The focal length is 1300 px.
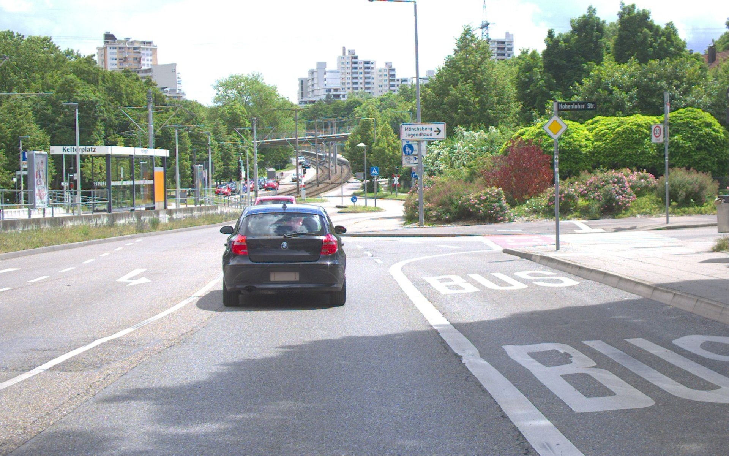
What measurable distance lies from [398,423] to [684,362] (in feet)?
11.7

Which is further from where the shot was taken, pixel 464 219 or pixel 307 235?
pixel 464 219

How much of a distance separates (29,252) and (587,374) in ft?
74.0

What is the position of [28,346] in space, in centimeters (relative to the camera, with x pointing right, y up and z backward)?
(-337, -123, -1312)

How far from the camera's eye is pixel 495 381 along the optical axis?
10773mm

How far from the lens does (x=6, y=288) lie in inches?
822

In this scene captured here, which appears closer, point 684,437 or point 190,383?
point 684,437

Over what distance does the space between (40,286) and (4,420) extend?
1303 cm

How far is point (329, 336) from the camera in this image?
14225 millimetres

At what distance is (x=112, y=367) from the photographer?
11593 millimetres

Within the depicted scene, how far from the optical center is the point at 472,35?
241 feet

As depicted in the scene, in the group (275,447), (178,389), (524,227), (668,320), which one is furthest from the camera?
(524,227)

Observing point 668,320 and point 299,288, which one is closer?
point 668,320

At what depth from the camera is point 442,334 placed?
1445 cm

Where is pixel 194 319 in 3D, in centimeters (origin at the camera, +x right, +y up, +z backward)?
(-205, -117, -1596)

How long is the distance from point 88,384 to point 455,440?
364cm

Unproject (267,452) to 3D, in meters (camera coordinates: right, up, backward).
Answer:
(-0.58, -1.38, -7.91)

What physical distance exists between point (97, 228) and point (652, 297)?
1053 inches

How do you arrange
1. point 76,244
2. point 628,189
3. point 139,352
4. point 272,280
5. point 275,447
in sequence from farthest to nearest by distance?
point 628,189, point 76,244, point 272,280, point 139,352, point 275,447

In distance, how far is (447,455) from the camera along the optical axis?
788 centimetres

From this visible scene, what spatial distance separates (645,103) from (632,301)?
166 feet

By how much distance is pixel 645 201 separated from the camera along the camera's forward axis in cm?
4622

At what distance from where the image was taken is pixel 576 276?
21949 millimetres
